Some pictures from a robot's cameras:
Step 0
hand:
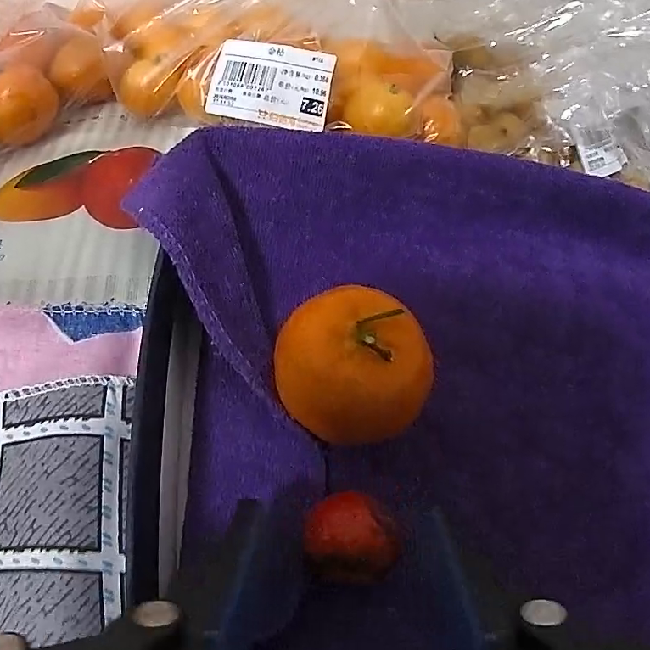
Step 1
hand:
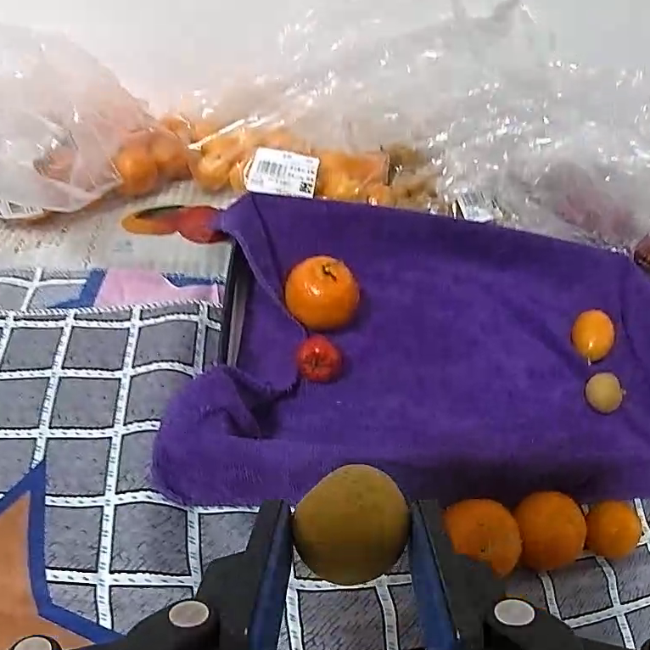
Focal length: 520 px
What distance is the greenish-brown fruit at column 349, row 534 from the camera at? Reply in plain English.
Estimated at 10.9 cm.
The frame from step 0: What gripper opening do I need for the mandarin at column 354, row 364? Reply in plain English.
It measures about 4.0 cm.
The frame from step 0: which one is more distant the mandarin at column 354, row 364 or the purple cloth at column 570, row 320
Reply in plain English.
The purple cloth sits farther back.
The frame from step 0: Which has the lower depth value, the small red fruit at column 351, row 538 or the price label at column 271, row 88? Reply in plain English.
the small red fruit
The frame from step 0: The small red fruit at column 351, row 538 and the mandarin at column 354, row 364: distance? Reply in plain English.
About 4.2 cm, straight-line.
